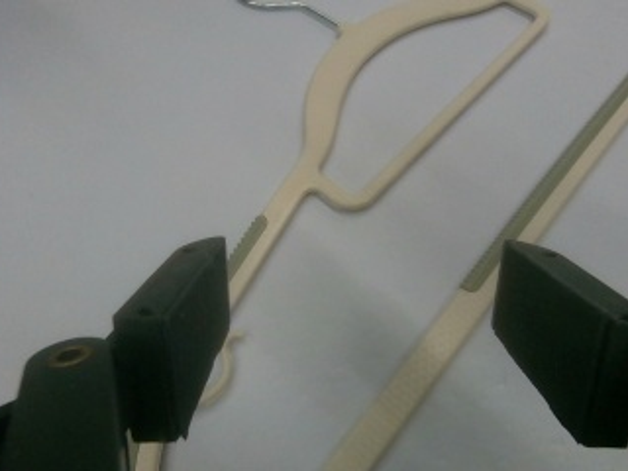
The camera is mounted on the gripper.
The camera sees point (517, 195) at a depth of 6.7 inches.
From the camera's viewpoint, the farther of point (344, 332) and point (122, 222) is point (122, 222).
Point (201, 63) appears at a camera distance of 8.2 inches.
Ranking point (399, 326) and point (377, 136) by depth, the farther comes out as point (377, 136).
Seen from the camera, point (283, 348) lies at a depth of 5.8 inches.
